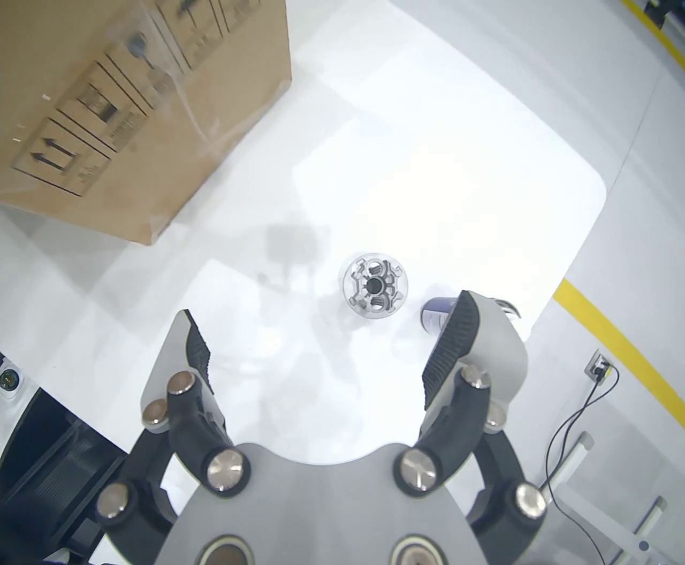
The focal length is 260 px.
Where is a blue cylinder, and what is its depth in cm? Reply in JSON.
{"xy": [435, 315], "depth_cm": 26.2}
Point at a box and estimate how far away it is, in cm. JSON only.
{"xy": [134, 102], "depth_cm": 14.5}
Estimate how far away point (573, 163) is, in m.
0.306
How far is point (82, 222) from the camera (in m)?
0.174
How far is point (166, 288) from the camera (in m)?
0.276
